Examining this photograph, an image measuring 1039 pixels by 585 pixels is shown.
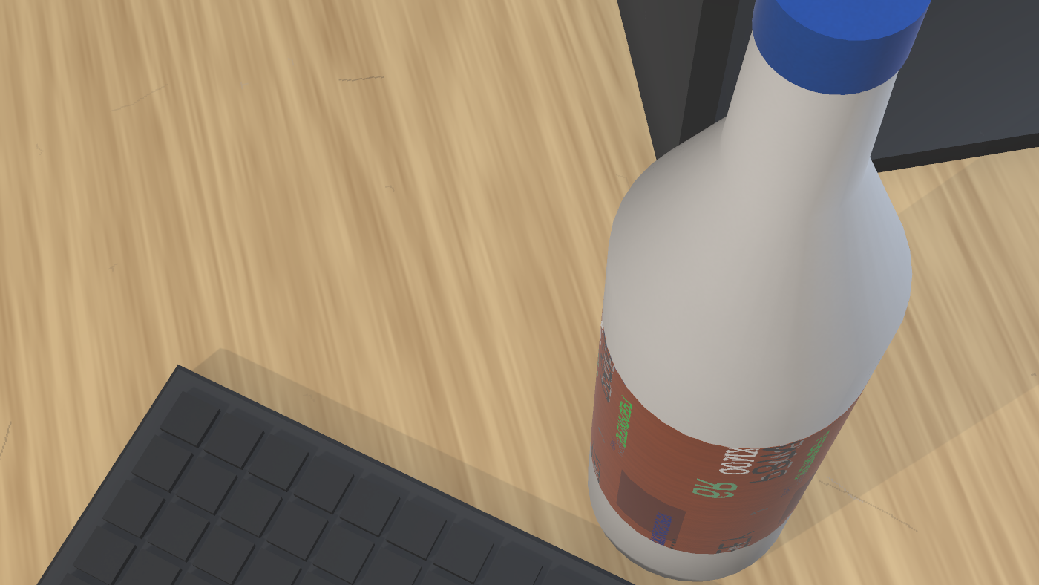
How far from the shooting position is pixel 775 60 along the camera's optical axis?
0.26 metres

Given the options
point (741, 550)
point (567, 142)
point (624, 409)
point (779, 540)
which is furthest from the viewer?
point (567, 142)

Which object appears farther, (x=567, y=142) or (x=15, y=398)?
(x=567, y=142)

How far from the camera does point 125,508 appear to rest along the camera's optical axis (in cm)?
50.1

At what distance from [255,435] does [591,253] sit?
5.94 inches

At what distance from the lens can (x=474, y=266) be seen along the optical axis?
0.56 m

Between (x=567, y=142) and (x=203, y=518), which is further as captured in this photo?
(x=567, y=142)

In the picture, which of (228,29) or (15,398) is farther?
(228,29)

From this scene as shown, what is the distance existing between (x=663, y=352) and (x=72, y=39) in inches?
14.80

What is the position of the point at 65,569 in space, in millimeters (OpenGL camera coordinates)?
(-161, -98, -495)

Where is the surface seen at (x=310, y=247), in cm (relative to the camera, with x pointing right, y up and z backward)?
(-8.4, 1.8, -56.3)

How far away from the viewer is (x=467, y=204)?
1.870 ft

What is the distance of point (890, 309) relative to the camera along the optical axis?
33.4cm

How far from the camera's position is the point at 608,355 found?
1.249 ft

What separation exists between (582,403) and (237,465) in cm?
13.1

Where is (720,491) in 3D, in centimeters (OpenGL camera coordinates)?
(5.8, -5.8, -40.3)

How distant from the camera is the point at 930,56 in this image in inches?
22.91

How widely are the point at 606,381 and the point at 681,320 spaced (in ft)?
0.24

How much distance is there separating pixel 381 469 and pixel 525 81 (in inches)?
7.27

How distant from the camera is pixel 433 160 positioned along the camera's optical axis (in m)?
0.58

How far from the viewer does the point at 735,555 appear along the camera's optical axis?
0.48 metres

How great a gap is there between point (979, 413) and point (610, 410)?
0.19 metres

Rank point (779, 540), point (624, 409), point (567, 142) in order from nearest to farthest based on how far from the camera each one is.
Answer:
point (624, 409)
point (779, 540)
point (567, 142)
